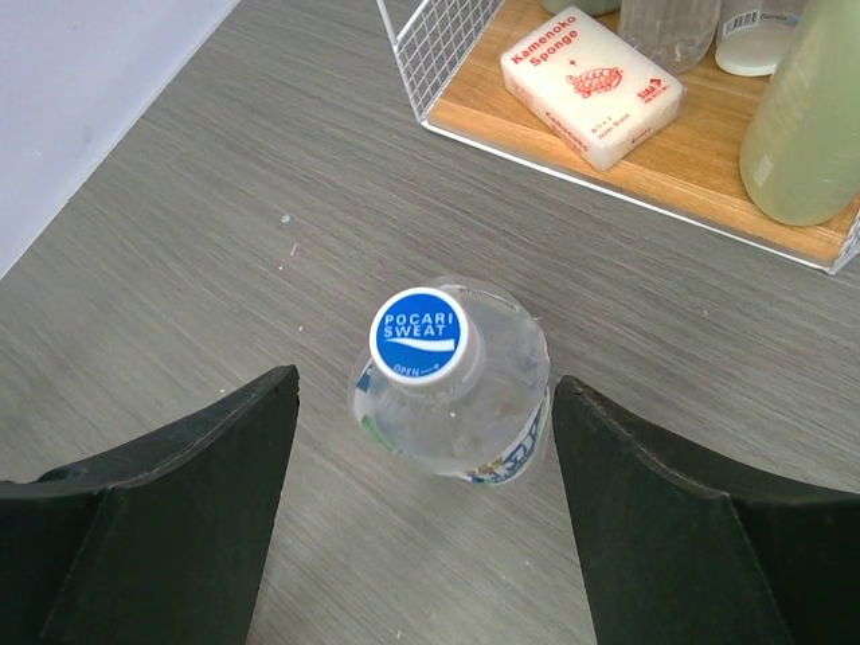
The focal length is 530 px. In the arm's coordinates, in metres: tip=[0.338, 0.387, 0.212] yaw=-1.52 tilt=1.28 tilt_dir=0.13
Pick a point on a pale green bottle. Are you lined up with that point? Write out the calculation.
Pale green bottle: at (806, 121)
Spot straight below the gripper: (422, 385)
Gap right in the image: about 0.167 m
Gap up in the image: about 0.148 m
Image right, in the arm's axes = (cos(yaw), sin(yaw)) = (cos(-1.52), sin(-1.52)) = (0.051, -0.999)
Image up, in the arm's axes = (-sin(yaw), cos(yaw)) = (0.999, 0.051)
Move = gap right * image right + gap up * image up = 0.167 * (0.051, -0.999) + 0.148 * (0.999, 0.051) = (0.156, -0.159) m
Goal = tip + move = (0.338, 0.387) + (0.156, -0.159) = (0.494, 0.228) m
Distance to move = sqrt(0.156^2 + (-0.159)^2) = 0.223 m
Lined up (within 0.02 m)? 0.223 >= 0.02, so no
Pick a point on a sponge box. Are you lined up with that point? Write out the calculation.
Sponge box: at (590, 83)
Spot straight below the gripper: (422, 385)
Gap right in the image: about 0.075 m
Gap up in the image: about 0.238 m
Image right, in the arm's axes = (cos(yaw), sin(yaw)) = (cos(-1.52), sin(-1.52)) = (0.051, -0.999)
Image up, in the arm's axes = (-sin(yaw), cos(yaw)) = (0.999, 0.051)
Move = gap right * image right + gap up * image up = 0.075 * (0.051, -0.999) + 0.238 * (0.999, 0.051) = (0.242, -0.063) m
Goal = tip + move = (0.338, 0.387) + (0.242, -0.063) = (0.580, 0.324) m
Distance to move = sqrt(0.242^2 + (-0.063)^2) = 0.250 m
Lined up (within 0.02 m)? 0.250 >= 0.02, so no
